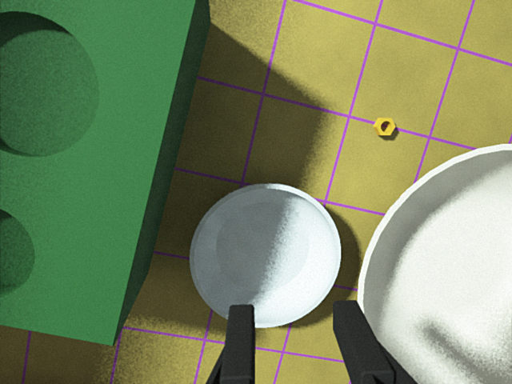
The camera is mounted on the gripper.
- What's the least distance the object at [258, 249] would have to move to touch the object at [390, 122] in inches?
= 2.1
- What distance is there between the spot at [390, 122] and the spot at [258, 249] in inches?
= 4.1
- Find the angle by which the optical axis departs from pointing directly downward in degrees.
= 13
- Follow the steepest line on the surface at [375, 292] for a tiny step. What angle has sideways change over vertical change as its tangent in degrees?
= 48
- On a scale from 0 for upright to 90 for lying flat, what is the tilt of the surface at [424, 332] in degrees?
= 59
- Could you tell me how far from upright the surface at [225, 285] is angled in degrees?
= 54
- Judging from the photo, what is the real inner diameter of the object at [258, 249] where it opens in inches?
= 3.0
